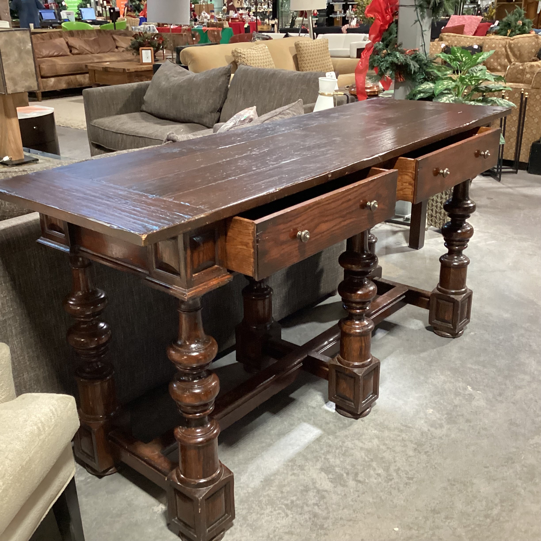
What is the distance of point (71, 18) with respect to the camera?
36.6 ft

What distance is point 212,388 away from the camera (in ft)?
4.07

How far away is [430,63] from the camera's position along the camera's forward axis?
10.4 feet

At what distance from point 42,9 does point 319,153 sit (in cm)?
1283

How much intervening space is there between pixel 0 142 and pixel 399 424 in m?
2.31

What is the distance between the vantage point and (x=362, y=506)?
1454 mm

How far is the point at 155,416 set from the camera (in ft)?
5.89

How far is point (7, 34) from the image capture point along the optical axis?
8.63ft

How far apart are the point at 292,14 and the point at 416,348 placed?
12585 mm

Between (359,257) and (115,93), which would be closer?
(359,257)

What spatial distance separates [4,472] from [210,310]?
3.69ft

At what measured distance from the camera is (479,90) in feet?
10.5

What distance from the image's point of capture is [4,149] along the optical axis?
2.92m

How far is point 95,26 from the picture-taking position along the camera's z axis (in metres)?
11.7

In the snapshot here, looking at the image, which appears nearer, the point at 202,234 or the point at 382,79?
the point at 202,234

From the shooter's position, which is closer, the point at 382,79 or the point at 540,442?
the point at 540,442

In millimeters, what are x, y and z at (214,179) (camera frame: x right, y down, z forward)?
(-118, -192, 1269)

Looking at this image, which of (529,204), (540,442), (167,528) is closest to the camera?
(167,528)

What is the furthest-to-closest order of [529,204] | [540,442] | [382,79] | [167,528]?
[529,204] > [382,79] > [540,442] > [167,528]

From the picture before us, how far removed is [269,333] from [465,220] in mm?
802

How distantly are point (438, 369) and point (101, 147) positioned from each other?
10.4ft

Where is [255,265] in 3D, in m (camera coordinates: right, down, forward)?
(-0.03, -0.01, 1.13)

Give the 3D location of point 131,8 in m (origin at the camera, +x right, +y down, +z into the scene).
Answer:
(-2.88, -5.43, 12.45)
